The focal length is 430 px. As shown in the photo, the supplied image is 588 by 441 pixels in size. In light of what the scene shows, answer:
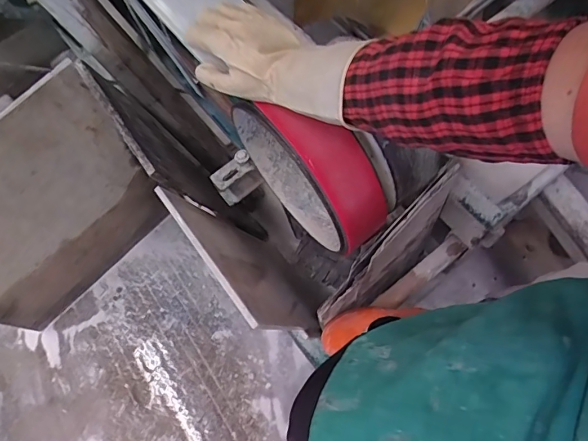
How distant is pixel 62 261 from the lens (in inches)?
42.39

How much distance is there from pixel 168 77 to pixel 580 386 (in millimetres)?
933

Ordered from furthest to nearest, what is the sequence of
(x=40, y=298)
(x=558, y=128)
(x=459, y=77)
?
1. (x=40, y=298)
2. (x=459, y=77)
3. (x=558, y=128)

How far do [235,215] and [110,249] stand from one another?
424 mm

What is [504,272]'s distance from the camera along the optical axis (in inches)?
48.01

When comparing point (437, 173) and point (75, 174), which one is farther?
point (75, 174)

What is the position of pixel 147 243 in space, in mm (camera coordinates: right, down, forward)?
(-451, 70, 1312)

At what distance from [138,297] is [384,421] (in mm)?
987

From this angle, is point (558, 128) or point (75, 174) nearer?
point (558, 128)

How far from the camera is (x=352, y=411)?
0.424 m

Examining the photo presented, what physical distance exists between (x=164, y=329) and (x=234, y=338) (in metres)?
0.203

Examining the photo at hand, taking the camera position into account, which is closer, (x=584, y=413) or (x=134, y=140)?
(x=584, y=413)

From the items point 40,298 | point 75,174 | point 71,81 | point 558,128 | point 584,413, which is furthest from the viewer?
point 40,298

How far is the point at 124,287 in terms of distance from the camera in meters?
1.249

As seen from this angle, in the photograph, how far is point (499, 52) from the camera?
284 mm

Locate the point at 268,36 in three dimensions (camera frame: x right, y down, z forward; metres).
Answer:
(-0.031, -0.221, 0.511)

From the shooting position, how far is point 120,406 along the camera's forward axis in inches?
44.23

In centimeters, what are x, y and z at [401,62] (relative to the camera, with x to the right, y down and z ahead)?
(8.6, -12.7, 34.1)

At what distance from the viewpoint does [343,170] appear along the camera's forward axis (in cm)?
51.5

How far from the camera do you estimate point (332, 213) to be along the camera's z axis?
541mm

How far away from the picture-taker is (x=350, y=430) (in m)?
0.415

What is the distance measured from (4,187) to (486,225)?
2.977ft
